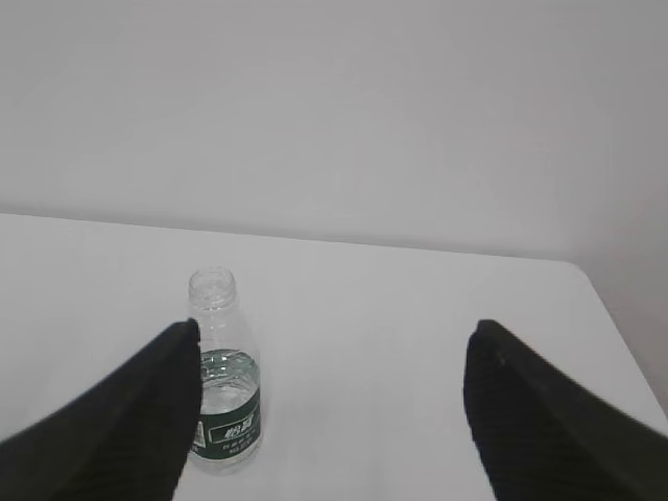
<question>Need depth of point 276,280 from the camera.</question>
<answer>Approx. 0.592 meters.</answer>
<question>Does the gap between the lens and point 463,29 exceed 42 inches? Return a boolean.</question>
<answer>False</answer>
